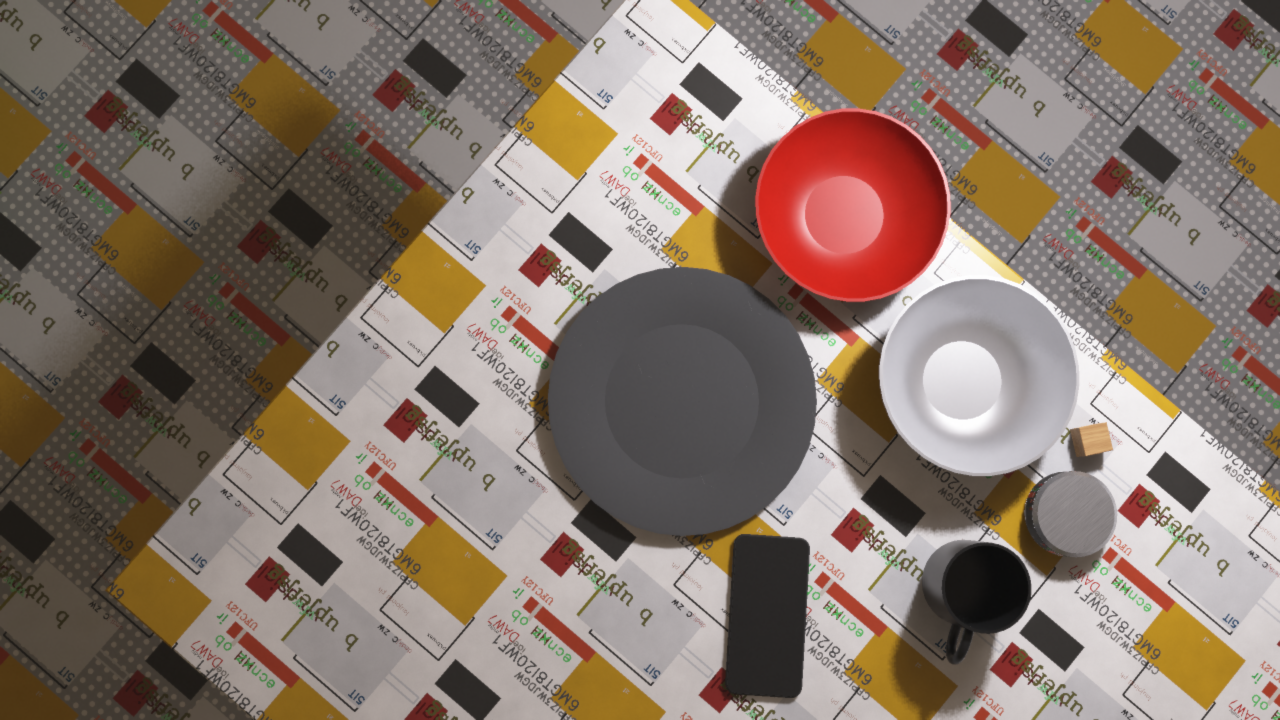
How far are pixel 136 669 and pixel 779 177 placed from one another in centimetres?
126.0

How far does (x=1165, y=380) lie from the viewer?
221.4 cm

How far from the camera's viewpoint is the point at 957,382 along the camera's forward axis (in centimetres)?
149.0

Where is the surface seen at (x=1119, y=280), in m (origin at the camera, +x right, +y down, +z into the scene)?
(0.728, -0.121, 2.227)

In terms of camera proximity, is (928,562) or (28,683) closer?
(928,562)

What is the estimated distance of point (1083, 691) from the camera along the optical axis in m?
1.469

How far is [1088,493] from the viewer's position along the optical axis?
1452mm

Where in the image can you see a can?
[1071, 514]

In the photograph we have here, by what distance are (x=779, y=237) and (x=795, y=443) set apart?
0.208 metres

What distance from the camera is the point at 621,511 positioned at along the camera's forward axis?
1.457 meters

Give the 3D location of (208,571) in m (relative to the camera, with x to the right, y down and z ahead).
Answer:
(-0.428, 0.210, 1.455)

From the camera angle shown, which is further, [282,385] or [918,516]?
[282,385]

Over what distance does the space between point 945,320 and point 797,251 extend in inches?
6.50

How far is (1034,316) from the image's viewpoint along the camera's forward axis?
1454 mm

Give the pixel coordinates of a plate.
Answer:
(682, 401)

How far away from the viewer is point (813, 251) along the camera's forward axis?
1496mm

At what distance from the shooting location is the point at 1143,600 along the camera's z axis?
1.479 metres

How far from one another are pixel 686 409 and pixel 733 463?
7.2 cm

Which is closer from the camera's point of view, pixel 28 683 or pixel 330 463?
pixel 330 463
